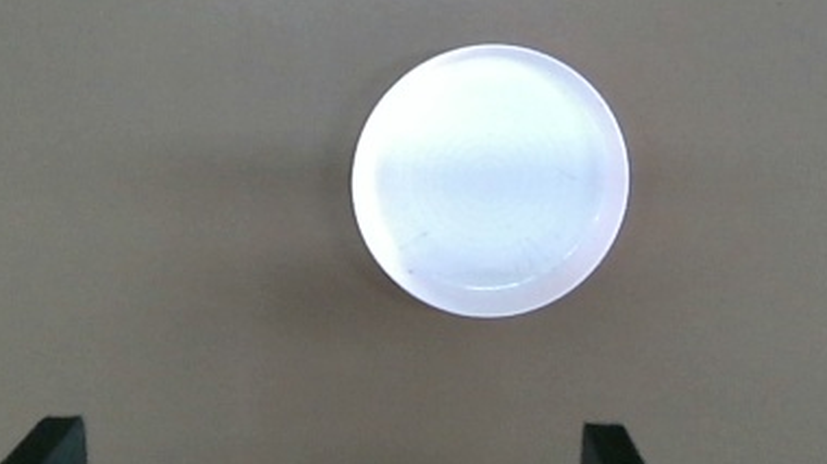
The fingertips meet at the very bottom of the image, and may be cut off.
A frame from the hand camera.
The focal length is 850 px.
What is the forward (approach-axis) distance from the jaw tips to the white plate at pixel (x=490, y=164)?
40.9 centimetres
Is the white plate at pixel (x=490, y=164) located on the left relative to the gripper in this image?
nope
